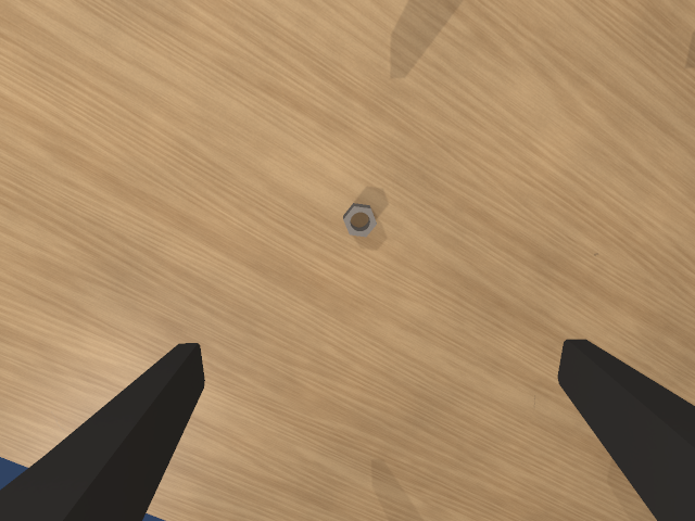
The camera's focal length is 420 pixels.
In camera coordinates, pixel x=532, y=303 has a depth of 21 cm.
Straight-line distance, pixel x=190, y=462 to the nut @ x=359, y=230: 16 cm.
Seen from the camera, the nut @ x=359, y=230 lies at a depth of 18 cm.
The camera sees pixel x=514, y=315 at a depth of 21 cm.
The distance from the camera to pixel x=514, y=337 comes out to 21 cm.
The estimated depth of pixel x=190, y=462 from the camera is 23 cm.
